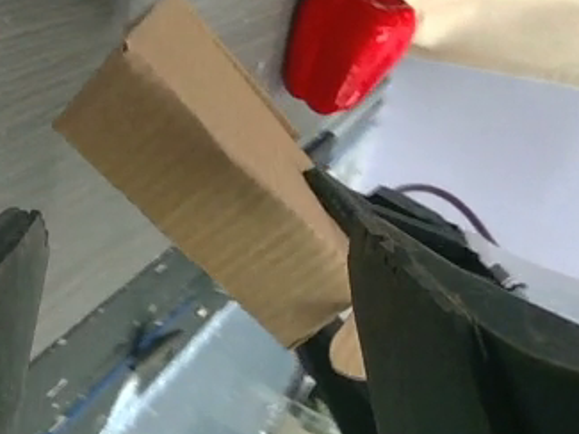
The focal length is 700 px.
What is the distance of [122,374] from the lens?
416 mm

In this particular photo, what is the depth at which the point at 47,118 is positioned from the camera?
0.825ft

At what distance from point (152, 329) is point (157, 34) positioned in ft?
0.977

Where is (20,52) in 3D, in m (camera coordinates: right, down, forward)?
(-0.090, -0.055, 0.223)

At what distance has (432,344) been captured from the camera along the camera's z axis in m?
0.100

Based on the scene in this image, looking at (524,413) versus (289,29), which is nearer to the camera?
(524,413)

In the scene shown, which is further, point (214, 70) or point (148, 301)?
point (148, 301)

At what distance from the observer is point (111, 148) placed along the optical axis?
155 millimetres

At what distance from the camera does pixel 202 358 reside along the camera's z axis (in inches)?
22.11

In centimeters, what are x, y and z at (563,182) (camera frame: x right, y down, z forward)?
(29.1, -4.0, 78.3)

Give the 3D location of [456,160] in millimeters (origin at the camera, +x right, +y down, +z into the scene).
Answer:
(193, -68, 840)

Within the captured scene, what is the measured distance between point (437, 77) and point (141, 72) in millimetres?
704

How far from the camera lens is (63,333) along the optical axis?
1.091 feet

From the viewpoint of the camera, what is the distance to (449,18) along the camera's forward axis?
54.7 cm

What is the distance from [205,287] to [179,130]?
0.350 meters

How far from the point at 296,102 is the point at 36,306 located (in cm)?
40.6

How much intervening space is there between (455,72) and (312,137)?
0.871 ft

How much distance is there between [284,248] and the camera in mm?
167

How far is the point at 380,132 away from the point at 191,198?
2.387 feet

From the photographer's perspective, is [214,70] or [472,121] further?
[472,121]

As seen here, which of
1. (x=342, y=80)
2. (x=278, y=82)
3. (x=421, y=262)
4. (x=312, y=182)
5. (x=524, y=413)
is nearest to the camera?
(x=524, y=413)

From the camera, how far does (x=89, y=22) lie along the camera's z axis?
25.1 cm

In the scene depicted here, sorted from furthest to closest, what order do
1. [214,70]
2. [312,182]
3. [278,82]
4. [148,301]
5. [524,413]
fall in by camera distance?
[278,82] > [148,301] > [312,182] > [214,70] > [524,413]
